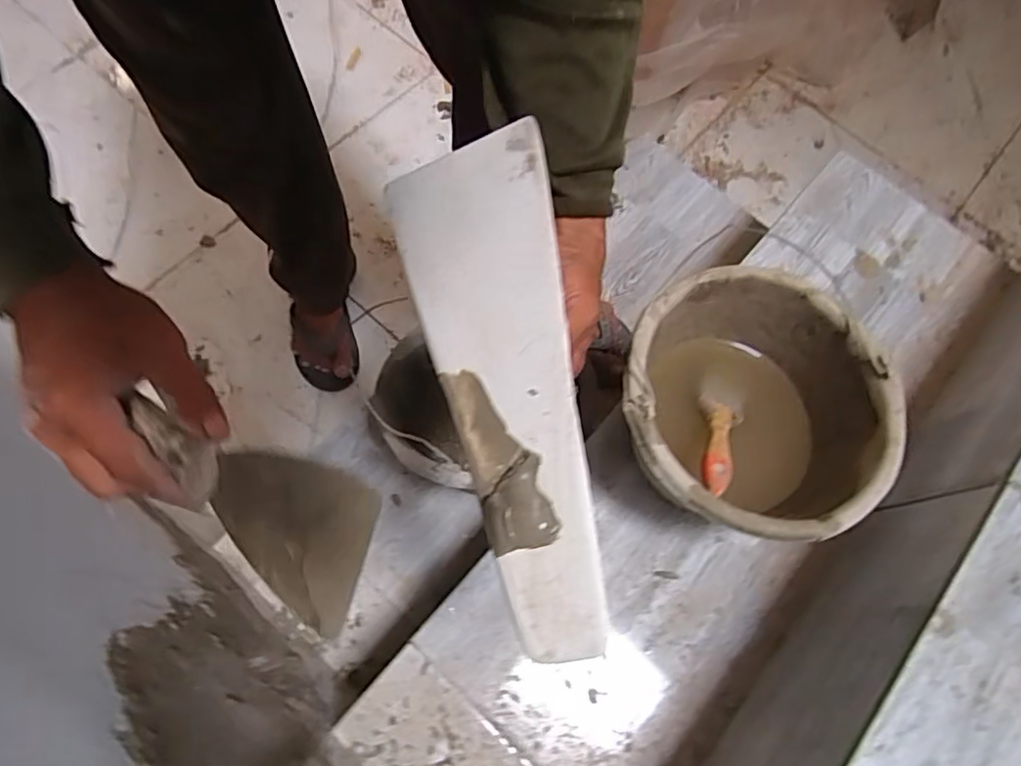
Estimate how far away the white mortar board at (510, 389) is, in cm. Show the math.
Endpoints: (461, 148), (546, 664)
Actual span ~ 28.8 cm
Apparent span = sqrt((546 - 461)**2 + (664 - 148)**2) = 523 px
Focal length ~ 620 px
Distance = focal length * actual span / apparent span = 620 * 28.8 / 523 = 34.1 cm
